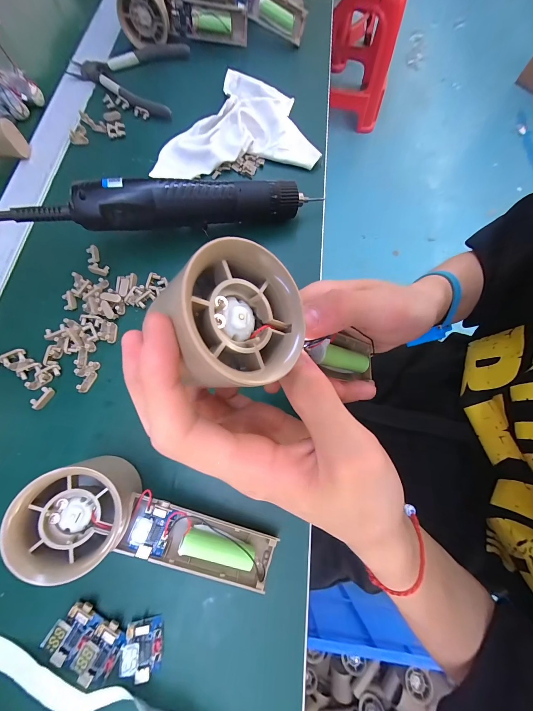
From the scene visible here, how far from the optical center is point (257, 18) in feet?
1.136

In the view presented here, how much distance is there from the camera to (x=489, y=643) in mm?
184

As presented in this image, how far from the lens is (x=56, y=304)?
0.241 metres

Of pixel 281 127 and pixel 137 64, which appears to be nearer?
pixel 281 127

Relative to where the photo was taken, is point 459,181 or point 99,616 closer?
point 99,616

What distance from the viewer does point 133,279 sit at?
25.0 centimetres

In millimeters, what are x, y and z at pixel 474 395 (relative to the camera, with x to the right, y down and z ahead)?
(221, 42, 276)

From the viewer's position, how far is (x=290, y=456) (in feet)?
0.373

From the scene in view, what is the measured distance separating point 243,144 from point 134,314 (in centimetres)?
22.9

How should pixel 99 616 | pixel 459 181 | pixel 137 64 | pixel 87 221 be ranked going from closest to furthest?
pixel 99 616 < pixel 87 221 < pixel 137 64 < pixel 459 181

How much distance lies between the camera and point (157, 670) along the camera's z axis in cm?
17.0

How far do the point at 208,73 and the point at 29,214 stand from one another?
32.0 cm

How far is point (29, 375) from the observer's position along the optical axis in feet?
0.723

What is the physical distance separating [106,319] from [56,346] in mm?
46

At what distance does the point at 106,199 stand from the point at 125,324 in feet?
0.337

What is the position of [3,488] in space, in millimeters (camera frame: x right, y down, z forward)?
(-202, 102, 199)

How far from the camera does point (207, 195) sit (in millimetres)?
233

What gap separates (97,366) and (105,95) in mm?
338

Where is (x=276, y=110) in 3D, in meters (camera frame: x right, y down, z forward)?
(0.011, -0.285, 0.302)

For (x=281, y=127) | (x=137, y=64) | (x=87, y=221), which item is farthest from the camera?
(x=137, y=64)

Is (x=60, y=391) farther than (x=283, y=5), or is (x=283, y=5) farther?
(x=283, y=5)

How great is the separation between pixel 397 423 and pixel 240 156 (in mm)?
378

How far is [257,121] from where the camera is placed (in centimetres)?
29.4
